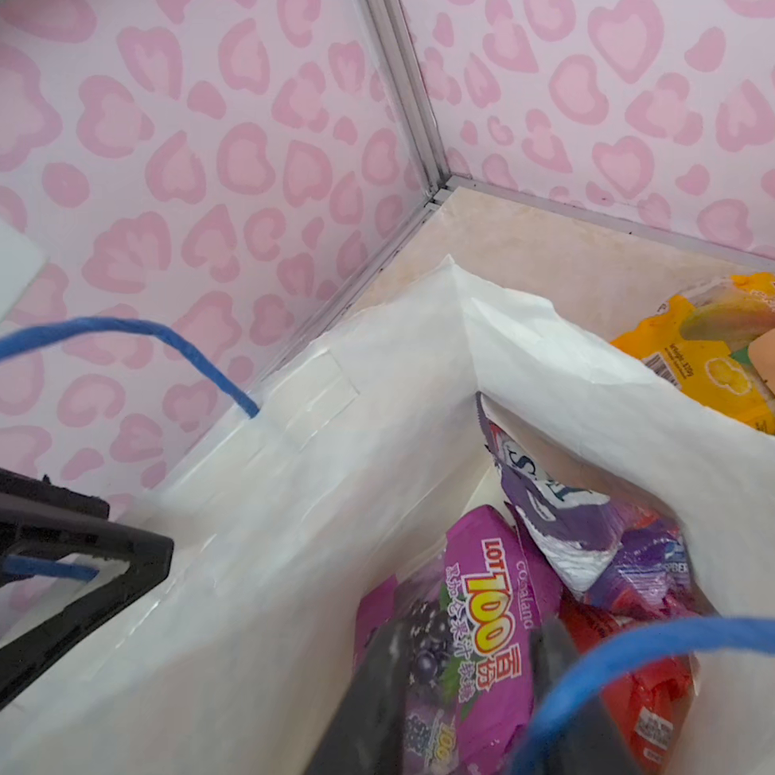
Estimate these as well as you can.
Straight-line from the fingertips, is the yellow packet at (714, 356) further than 0.3 m away? True or false?
Answer:
true
Which side of the red packet at (640, 694) are the gripper jaws on in the image, right or left?
Answer:
left
For reaching the yellow packet at (714, 356), does the red packet at (640, 694) go up or down in the picture?
Answer:
up
